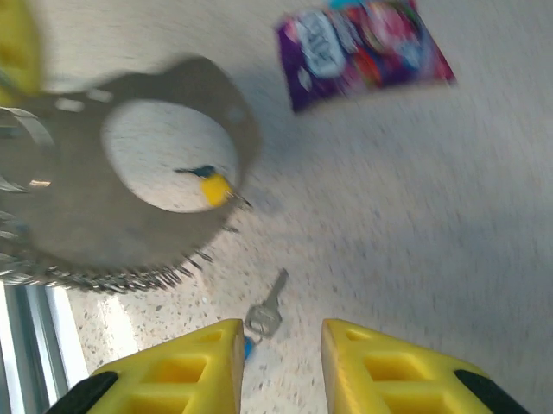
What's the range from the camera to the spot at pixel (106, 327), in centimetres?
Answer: 25.8
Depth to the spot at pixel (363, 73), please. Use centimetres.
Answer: 32.9
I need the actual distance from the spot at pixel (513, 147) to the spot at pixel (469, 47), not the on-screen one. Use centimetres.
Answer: 13.8
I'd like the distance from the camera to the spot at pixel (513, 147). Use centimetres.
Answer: 30.7
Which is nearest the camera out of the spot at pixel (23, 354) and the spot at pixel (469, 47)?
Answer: spot at pixel (23, 354)
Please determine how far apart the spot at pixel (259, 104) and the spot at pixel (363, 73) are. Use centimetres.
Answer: 10.7
